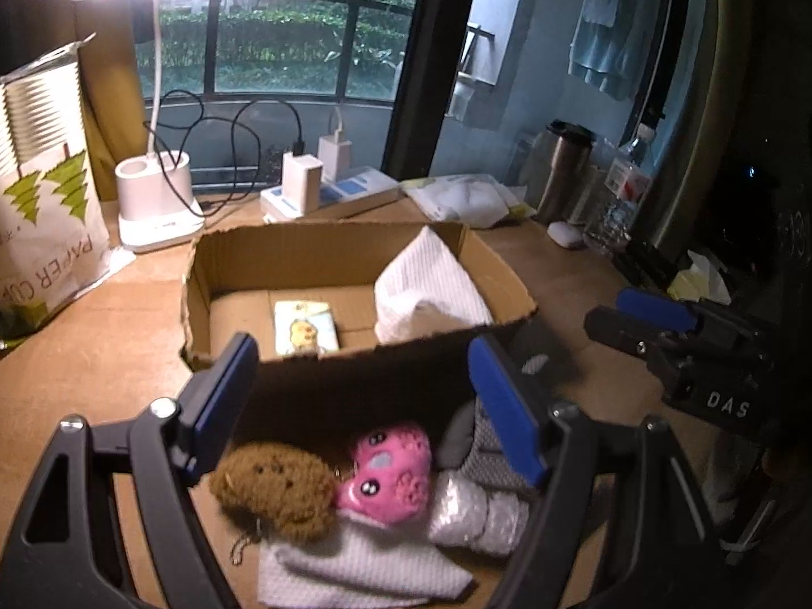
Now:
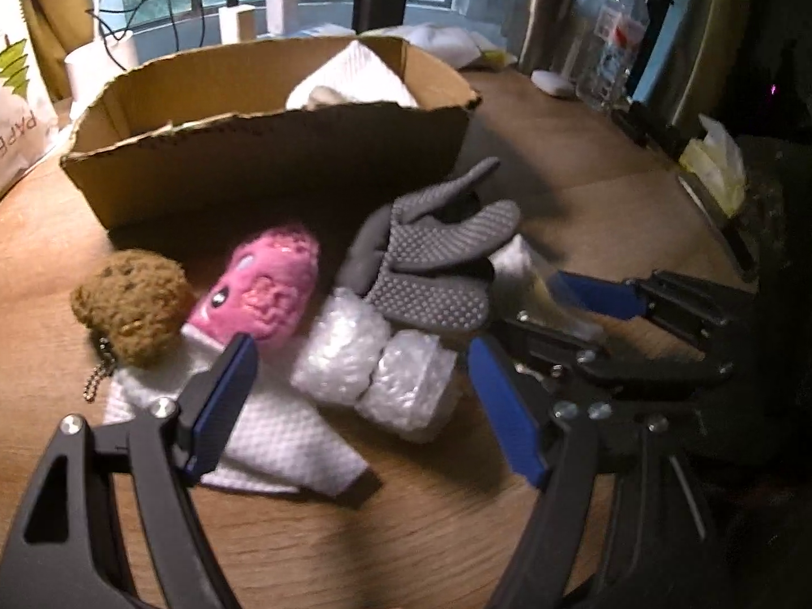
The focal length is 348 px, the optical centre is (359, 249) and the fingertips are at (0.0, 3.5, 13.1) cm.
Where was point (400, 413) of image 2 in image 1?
[505, 546]
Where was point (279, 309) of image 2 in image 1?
[419, 493]
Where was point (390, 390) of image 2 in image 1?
[498, 534]
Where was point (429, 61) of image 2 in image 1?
[488, 254]
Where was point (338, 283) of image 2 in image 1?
[437, 460]
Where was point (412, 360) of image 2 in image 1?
[507, 515]
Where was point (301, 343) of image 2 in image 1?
[431, 511]
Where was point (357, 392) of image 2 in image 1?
[473, 538]
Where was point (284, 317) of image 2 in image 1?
[422, 497]
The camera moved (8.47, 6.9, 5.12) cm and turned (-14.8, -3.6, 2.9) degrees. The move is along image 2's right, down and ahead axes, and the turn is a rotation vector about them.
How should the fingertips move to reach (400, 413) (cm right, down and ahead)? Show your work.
Same point in image 1: (505, 546)
Lens distortion: too large to triangulate
Depth by eye: about 11.3 cm
Right of the camera: about 1.4 cm
Down from the camera: about 5.8 cm
From the fingertips = (right, down, depth) - fingertips = (1.4, 5.8, 11.3) - (0.0, 3.5, 13.1) = (1.4, 2.3, -1.8) cm
Between the fingers? maybe
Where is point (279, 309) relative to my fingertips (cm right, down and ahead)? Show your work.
Same point in image 1: (419, 493)
Lens distortion: too large to triangulate
Depth by eye: about 13.9 cm
Right of the camera = (x - centre x) * depth / focal length = (279 - 359) * 13.9 / 348 = -3.2 cm
Down from the camera = (y - centre y) * depth / focal length = (309 - 249) * 13.9 / 348 = 2.4 cm
From the fingertips = (right, down, depth) - fingertips = (-3.2, 2.4, 13.9) - (0.0, 3.5, 13.1) = (-3.2, -1.1, 0.8) cm
Between the fingers? maybe
